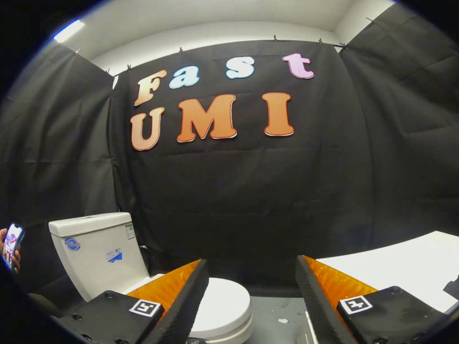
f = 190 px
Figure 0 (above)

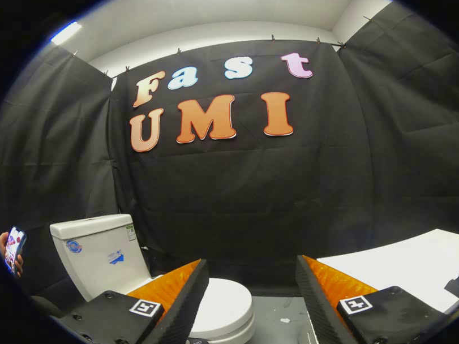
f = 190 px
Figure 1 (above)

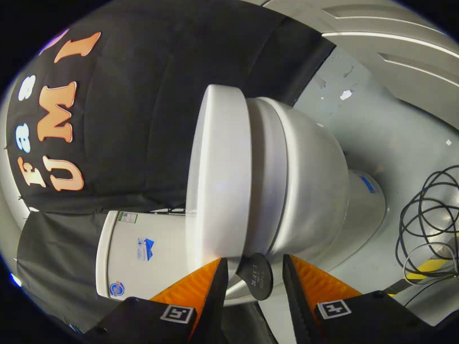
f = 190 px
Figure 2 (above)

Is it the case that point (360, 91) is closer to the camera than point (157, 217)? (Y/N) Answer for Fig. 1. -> Y
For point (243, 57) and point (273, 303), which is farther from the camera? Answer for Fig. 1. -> Point (243, 57)
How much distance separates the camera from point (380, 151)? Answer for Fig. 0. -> 880 millimetres
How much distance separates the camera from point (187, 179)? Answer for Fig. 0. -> 1230 millimetres
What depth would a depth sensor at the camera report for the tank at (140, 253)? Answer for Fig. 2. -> 474 millimetres
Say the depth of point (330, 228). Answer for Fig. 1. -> 963 millimetres
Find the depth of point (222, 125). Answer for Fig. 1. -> 1179 millimetres
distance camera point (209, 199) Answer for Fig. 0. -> 1178 millimetres
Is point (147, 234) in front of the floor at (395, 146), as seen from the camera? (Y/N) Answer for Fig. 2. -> N
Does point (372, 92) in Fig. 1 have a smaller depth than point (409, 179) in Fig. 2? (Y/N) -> N
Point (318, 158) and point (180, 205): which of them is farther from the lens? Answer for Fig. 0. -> Point (180, 205)
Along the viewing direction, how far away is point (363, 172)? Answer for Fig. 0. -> 923 millimetres
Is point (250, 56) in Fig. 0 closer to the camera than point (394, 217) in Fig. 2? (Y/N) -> N
